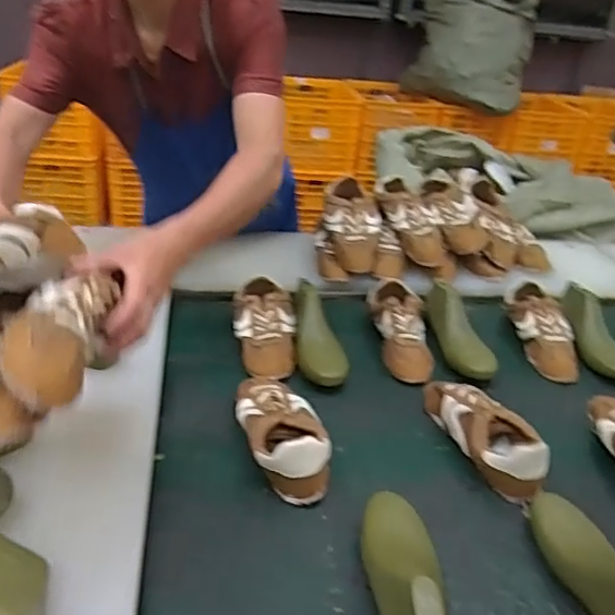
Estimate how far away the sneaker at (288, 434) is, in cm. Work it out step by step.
Opposite edges: (250, 378), (318, 501)
Real size across the view ≈ 19.0 cm
Apparent size = √((318 − 250)² + (501 − 378)²) = 141 px
Focal length ≈ 620 px
Depth = focal length × real size / apparent size = 620 × 19.0 / 141 = 83.5 cm
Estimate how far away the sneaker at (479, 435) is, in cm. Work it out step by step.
Opposite edges: (428, 383), (530, 500)
Real size across the view ≈ 21.9 cm
Apparent size = √((530 − 428)² + (500 − 383)²) = 155 px
Depth = focal length × real size / apparent size = 620 × 21.9 / 155 = 87.6 cm
